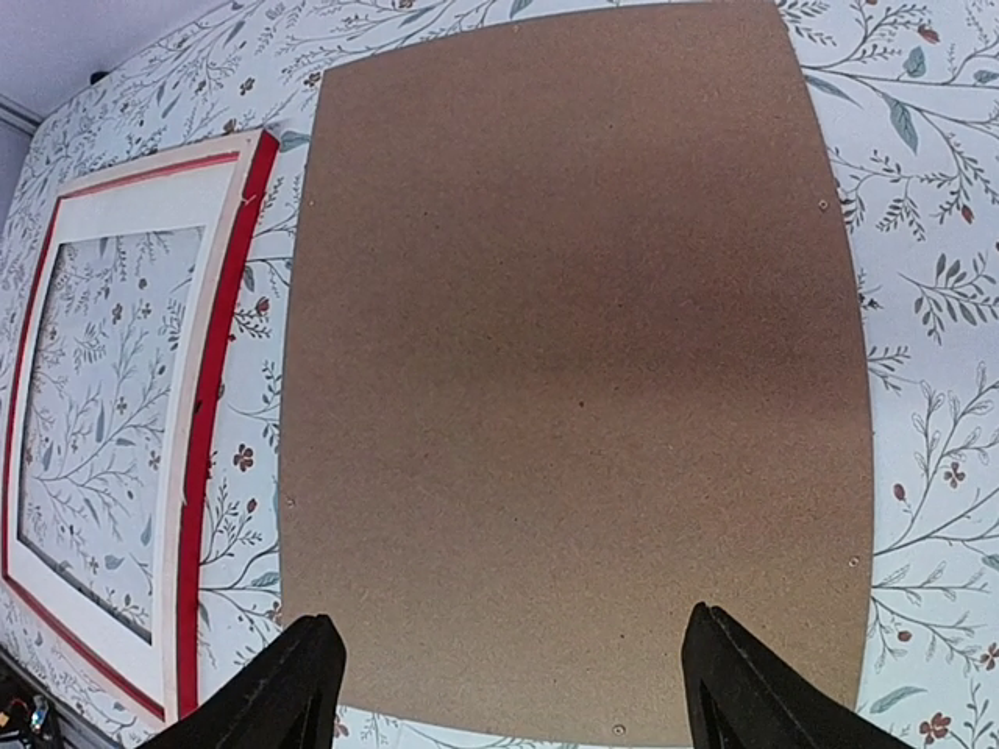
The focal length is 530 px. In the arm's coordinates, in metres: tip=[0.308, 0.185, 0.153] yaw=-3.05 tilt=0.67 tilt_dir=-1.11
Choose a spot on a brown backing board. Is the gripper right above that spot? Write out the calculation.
Brown backing board: at (573, 417)
Where the gripper would land: (595, 542)
Error right in the image ≈ -0.008 m
Error up in the image ≈ 0.057 m
Image right, in the arm's axes = (cos(yaw), sin(yaw)) = (cos(-3.05), sin(-3.05)) = (-0.996, -0.091)
Image up, in the arm's axes = (-sin(yaw), cos(yaw)) = (0.091, -0.996)
Move = error right · image right + error up · image up = -0.008 · (-0.996, -0.091) + 0.057 · (0.091, -0.996) = (0.013, -0.056) m
New position = tip + move = (0.308, 0.185) + (0.013, -0.056) = (0.321, 0.129) m
Distance to move = √(0.013² + (-0.056)²) = 0.057 m
Lined up (within 0.02 m)? 0.057 ≥ 0.02, so no
